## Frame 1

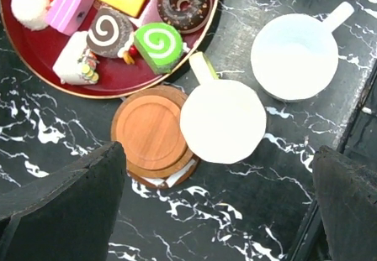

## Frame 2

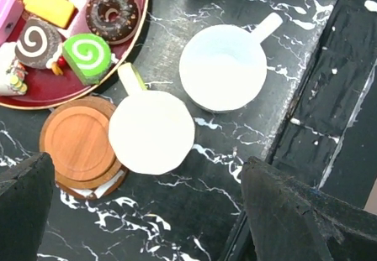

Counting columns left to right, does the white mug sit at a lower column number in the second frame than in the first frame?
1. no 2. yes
2. yes
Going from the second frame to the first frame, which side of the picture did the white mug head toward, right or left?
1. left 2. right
2. right
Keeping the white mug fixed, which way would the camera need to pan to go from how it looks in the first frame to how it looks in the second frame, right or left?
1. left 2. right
2. right
